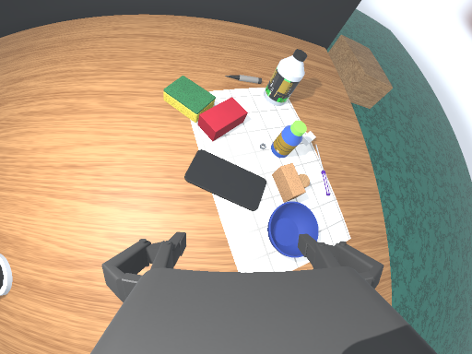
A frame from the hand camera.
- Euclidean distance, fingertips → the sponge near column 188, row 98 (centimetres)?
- 38 cm
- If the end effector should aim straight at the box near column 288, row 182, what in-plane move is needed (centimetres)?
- right by 10 cm and up by 0 cm
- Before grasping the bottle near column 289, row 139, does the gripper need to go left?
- no
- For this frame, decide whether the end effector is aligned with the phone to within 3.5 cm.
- yes
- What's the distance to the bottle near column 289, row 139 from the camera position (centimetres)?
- 42 cm
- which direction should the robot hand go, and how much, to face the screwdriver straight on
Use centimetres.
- right by 21 cm and up by 0 cm
